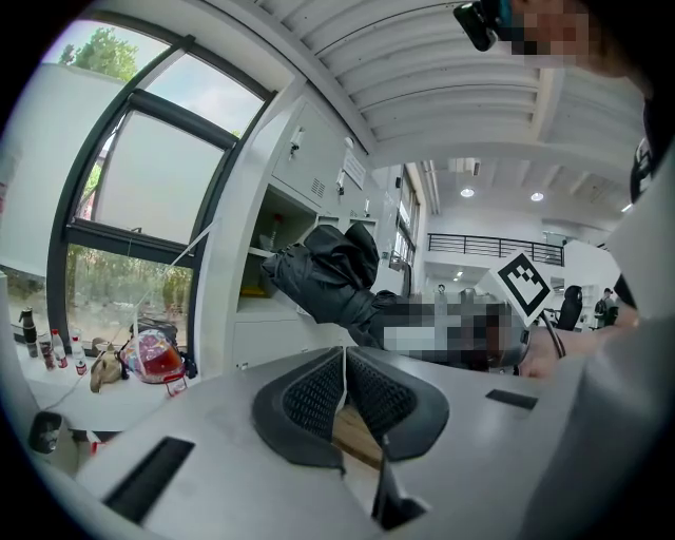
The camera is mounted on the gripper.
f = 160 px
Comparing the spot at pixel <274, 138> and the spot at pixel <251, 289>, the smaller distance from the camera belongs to the spot at pixel <274, 138>.
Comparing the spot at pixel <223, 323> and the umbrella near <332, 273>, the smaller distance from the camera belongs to the umbrella near <332, 273>.
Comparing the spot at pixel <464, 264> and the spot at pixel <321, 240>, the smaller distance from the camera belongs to the spot at pixel <321, 240>.
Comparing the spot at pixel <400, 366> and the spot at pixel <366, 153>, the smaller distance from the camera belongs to the spot at pixel <400, 366>.
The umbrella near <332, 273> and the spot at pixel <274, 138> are 0.596 metres apart.
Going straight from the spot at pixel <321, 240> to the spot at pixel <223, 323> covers 0.436 metres.
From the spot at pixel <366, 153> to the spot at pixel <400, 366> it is 2.239 metres.
